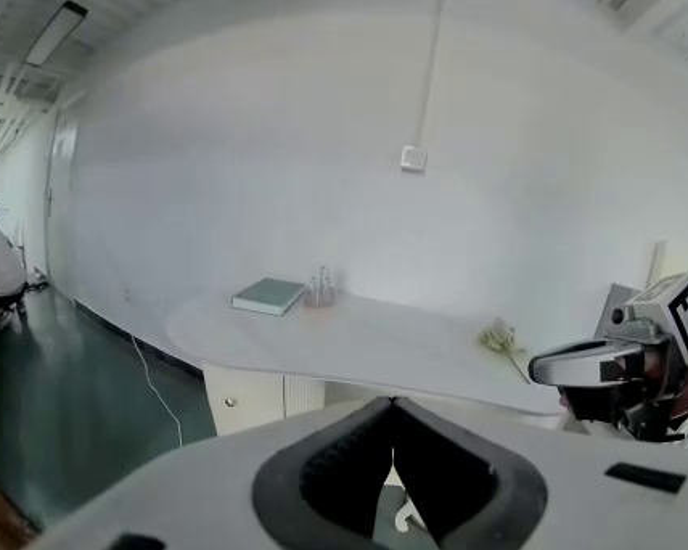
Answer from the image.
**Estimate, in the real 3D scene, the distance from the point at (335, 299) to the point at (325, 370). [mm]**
464 millimeters

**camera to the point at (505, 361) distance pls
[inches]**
22.8 inches

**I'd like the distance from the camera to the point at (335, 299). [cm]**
95.3 centimeters

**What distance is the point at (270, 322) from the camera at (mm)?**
696 millimeters

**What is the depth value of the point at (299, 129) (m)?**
0.973 meters

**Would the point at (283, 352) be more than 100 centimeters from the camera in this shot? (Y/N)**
N

